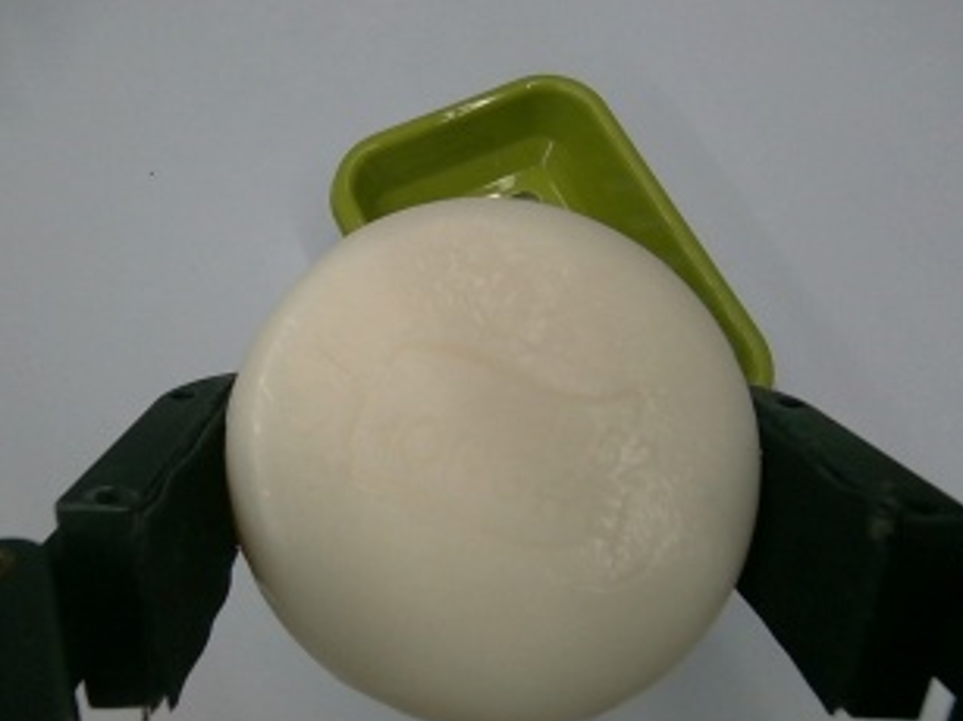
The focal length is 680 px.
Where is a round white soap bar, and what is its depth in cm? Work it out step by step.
Position in the image: (494, 440)
Endpoints: (305, 277), (682, 654)
Size in the image = √((682 - 305)² + (654 - 277)²) = 533 px
Real size ≈ 5.8 cm
Distance = focal length × real size / size in the image = 680 × 5.8 / 533 = 7.4 cm
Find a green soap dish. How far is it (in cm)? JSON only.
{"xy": [531, 142], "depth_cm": 23.6}
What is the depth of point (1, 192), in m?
0.26
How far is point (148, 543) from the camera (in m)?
0.07
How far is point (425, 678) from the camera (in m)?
0.07
